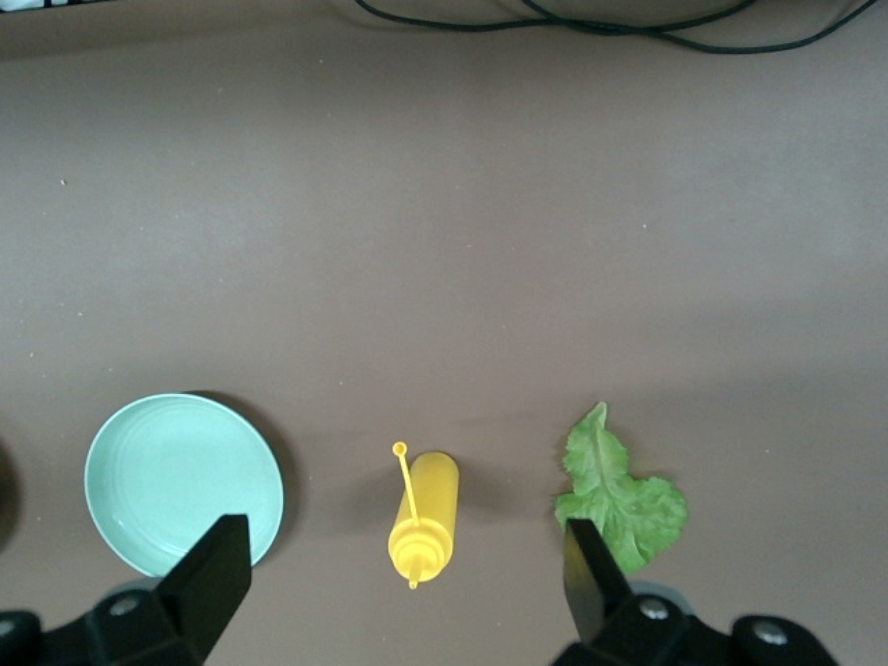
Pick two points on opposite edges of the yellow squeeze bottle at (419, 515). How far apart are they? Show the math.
Actual span ~ 4.5 cm
Edges: (397, 515), (454, 517)
Span in pixels = sqrt((454 - 397)**2 + (517 - 515)**2) = 57 px
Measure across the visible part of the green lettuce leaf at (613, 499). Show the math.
Actual span ~ 14.2 cm
Edges: (567, 445), (658, 553)
Span in pixels = sqrt((658 - 567)**2 + (553 - 445)**2) = 141 px
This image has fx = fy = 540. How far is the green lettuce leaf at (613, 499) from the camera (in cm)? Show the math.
Distance from the camera = focal length * actual span / span in pixels = 540 * 14.2 / 141 = 54.4 cm
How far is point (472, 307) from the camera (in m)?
0.501
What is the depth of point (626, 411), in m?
0.508
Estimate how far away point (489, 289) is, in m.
0.497
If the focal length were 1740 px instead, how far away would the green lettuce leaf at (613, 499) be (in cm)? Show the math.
Distance from the camera = focal length * actual span / span in pixels = 1740 * 14.2 / 141 = 175.2 cm
